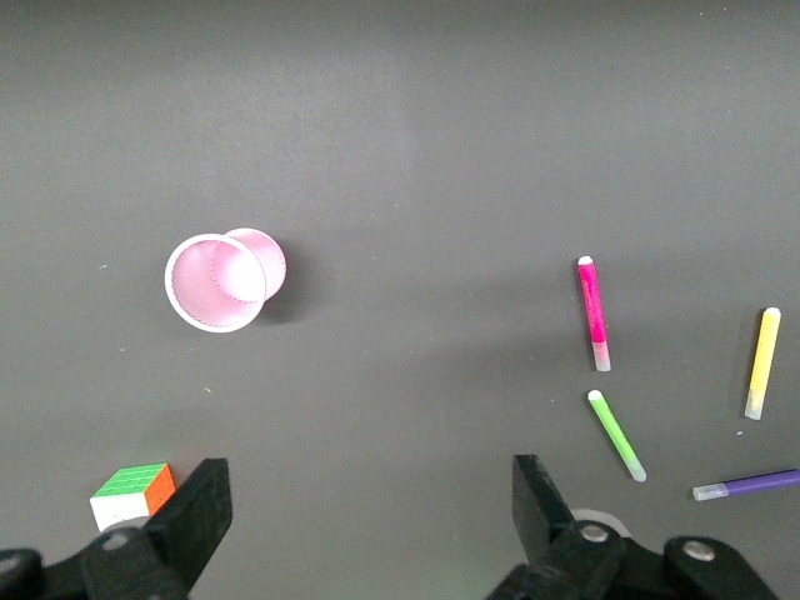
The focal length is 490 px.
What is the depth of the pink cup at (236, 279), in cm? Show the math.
Real span ≈ 11.9 cm
Endpoints: (167, 290), (285, 272)
Span in the image = sqrt((285 - 167)^2 + (290 - 272)^2) = 119 px
Depth = focal length * real span / span in the image = 490 * 11.9 / 119 = 49.0 cm
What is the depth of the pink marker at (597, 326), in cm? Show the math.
Real span ≈ 13.4 cm
Endpoints: (584, 256), (605, 370)
Span in the image = sqrt((605 - 584)^2 + (370 - 256)^2) = 116 px
Depth = focal length * real span / span in the image = 490 * 13.4 / 116 = 56.6 cm
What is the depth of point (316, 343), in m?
0.546
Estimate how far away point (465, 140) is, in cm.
49.1
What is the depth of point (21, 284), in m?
0.530
